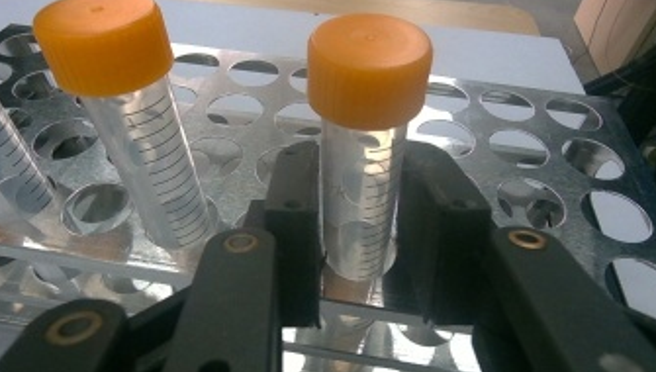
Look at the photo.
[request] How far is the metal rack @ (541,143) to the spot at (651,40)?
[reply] It comes to 1.594 m.
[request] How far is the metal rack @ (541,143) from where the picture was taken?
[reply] Estimated at 0.144 m.
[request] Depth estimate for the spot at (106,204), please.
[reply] The camera is 0.119 m from the spot at (106,204).
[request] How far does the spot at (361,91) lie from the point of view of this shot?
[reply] The spot at (361,91) sits about 0.060 m away.
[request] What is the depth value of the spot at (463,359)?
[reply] 0.108 m from the camera.
